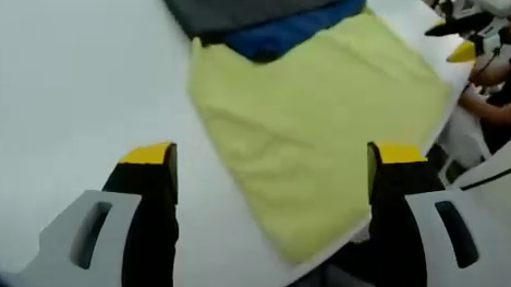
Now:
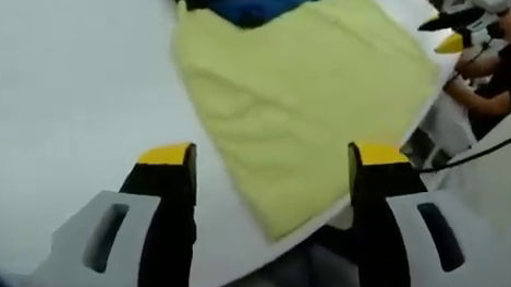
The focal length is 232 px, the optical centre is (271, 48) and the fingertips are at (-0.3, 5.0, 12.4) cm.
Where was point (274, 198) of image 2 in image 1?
[293, 228]
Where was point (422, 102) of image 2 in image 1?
[434, 124]
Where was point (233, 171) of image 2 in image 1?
[255, 208]
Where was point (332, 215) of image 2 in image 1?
[352, 235]
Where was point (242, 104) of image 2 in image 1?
[260, 142]
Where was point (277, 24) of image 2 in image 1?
[290, 56]
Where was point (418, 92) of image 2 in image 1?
[430, 115]
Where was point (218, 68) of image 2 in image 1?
[234, 107]
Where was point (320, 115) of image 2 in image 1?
[335, 146]
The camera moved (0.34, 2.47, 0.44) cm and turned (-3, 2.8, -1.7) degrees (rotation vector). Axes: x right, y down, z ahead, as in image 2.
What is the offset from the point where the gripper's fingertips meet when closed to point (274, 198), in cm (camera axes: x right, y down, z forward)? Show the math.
In image 1: (293, 228)
Lens distortion: too large to triangulate
Depth ≈ 14.3 cm
Right of the camera ≈ 0.2 cm
Down from the camera ≈ 10.8 cm
Offset = (right, down, depth) − fingertips = (0.2, 10.8, 14.3) − (-0.3, 5.0, 12.4) = (0.5, 5.8, 1.9) cm
Between the fingers? no
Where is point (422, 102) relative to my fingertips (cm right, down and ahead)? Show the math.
In image 1: (434, 124)
Lens distortion: too large to triangulate
Depth ≈ 25.7 cm
Right of the camera ≈ 20.2 cm
Down from the camera ≈ 7.1 cm
Offset = (right, down, depth) − fingertips = (20.2, 7.1, 25.7) − (-0.3, 5.0, 12.4) = (20.5, 2.1, 13.3) cm
Between the fingers? no
